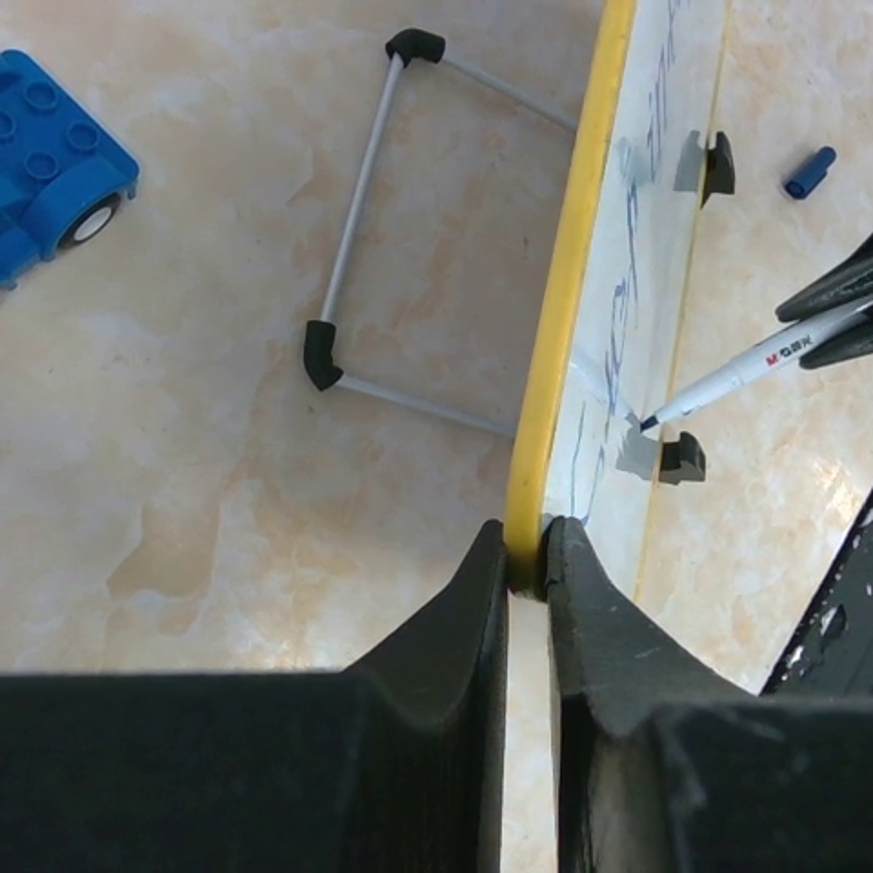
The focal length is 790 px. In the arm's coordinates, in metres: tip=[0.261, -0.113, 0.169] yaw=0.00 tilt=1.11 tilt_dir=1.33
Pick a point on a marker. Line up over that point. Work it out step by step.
Marker: at (793, 341)
Going straight down, the gripper lands at: (341, 560)
Error right in the image ~ 0.108 m
Error up in the image ~ 0.065 m
Image right, in the arm's axes = (cos(yaw), sin(yaw)) = (cos(0.00), sin(0.00)) = (1.000, 0.000)
Image up, in the arm's axes = (-sin(yaw), cos(yaw)) = (0.000, 1.000)
Move = error right * image right + error up * image up = 0.108 * (1.000, 0.000) + 0.065 * (0.000, 1.000) = (0.108, 0.065) m
Goal = tip + move = (0.261, -0.113) + (0.108, 0.065) = (0.369, -0.048) m
Distance to move = sqrt(0.108**2 + 0.065**2) = 0.126 m
Lined up before the move (within 0.02 m)? 0.126 >= 0.02, so no
